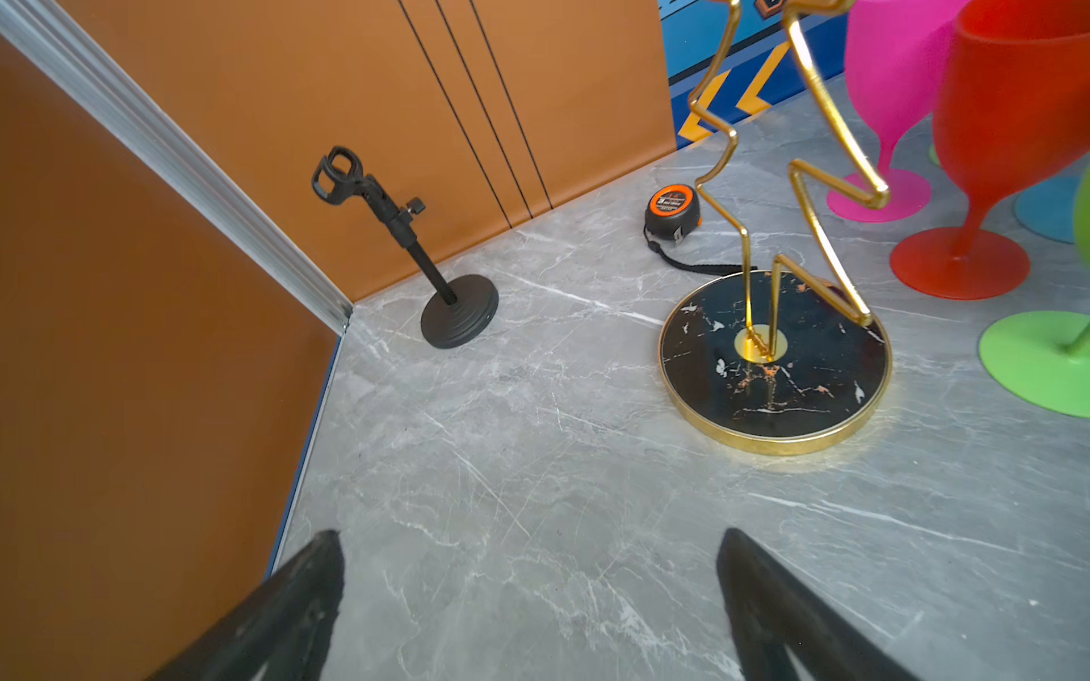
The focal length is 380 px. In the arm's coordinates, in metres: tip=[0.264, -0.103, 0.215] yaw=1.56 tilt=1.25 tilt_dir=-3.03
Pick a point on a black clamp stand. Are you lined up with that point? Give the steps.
Black clamp stand: at (460, 310)
Spot straight below the gripper: (651, 650)
Offset right in the image ≈ -0.166 m
Offset up in the image ≈ 0.323 m
Image right, in the arm's axes = (cos(yaw), sin(yaw)) = (cos(1.56), sin(1.56)) = (0.011, 1.000)
Image up, in the arm's axes = (-sin(yaw), cos(yaw)) = (-1.000, 0.011)
Move = offset right · image right + offset up · image up = -0.166 · (0.011, 1.000) + 0.323 · (-1.000, 0.011) = (-0.325, -0.162) m
New position = tip + move = (0.264, -0.103) + (-0.325, -0.162) = (-0.061, -0.265) m
Length of the move = √((-0.325)² + (-0.162)²) = 0.363 m
Lined up (within 0.02 m)? 0.363 ≥ 0.02, so no
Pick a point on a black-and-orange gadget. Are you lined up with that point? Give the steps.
Black-and-orange gadget: at (671, 216)
Spot straight below the gripper: (651, 650)
Offset right in the image ≈ 0.100 m
Offset up in the image ≈ 0.339 m
Image right, in the arm's axes = (cos(yaw), sin(yaw)) = (cos(1.56), sin(1.56)) = (0.011, 1.000)
Image up, in the arm's axes = (-sin(yaw), cos(yaw)) = (-1.000, 0.011)
Move = offset right · image right + offset up · image up = 0.100 · (0.011, 1.000) + 0.339 · (-1.000, 0.011) = (-0.338, 0.104) m
New position = tip + move = (0.264, -0.103) + (-0.338, 0.104) = (-0.074, 0.001) m
Length of the move = √((-0.338)² + 0.104²) = 0.354 m
Lined up (within 0.02 m)? 0.354 ≥ 0.02, so no
